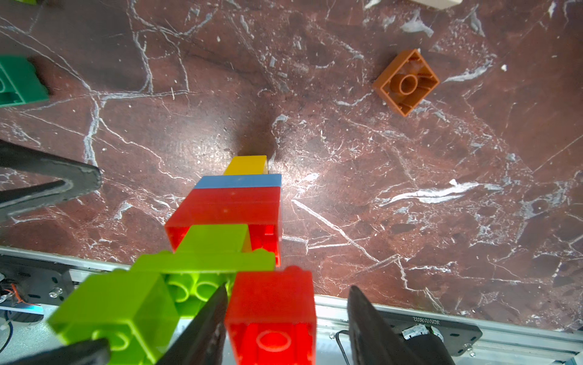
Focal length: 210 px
The lateral and vertical move bringing the gripper in line with the orange brick at (x=407, y=81) is 4 inches right and 3 inches up.
The straight-line distance between the gripper tips and the red brick at (x=271, y=313) is 1 inch.
The forward offset of the orange brick at (x=407, y=81) from the gripper's fingertips along the tool axis is 4 inches.
